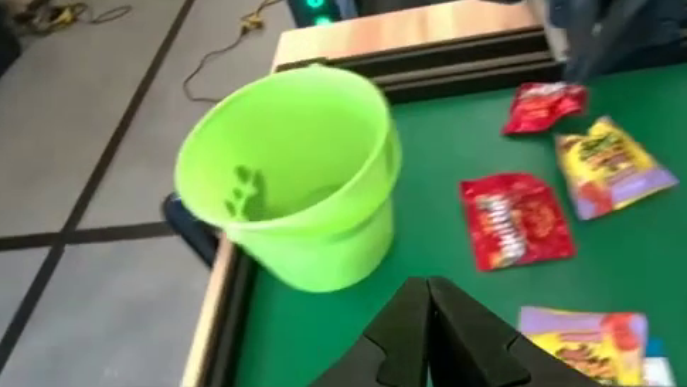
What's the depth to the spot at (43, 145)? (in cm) It's about 234.9 centimetres away.
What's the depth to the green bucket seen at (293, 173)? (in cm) It's about 39.5 centimetres away.
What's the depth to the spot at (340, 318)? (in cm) It's about 34.2 centimetres away.
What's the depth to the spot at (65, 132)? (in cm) It's about 237.3 centimetres away.
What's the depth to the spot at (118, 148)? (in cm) It's about 216.1 centimetres away.
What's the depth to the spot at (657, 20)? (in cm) It's about 24.0 centimetres away.
